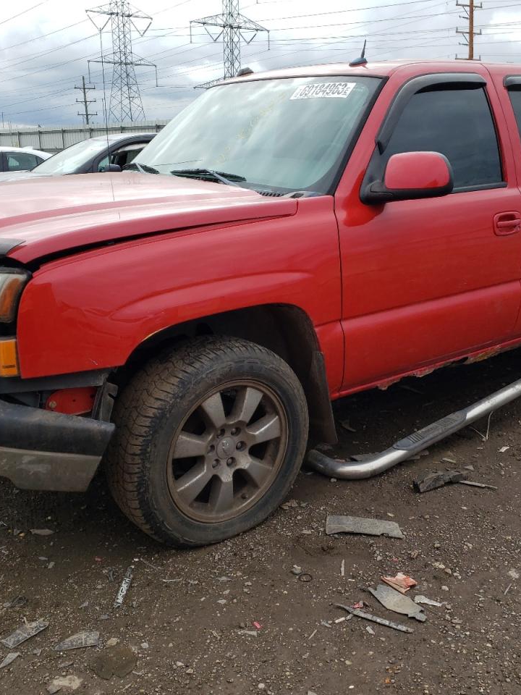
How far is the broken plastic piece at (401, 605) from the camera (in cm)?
251.0
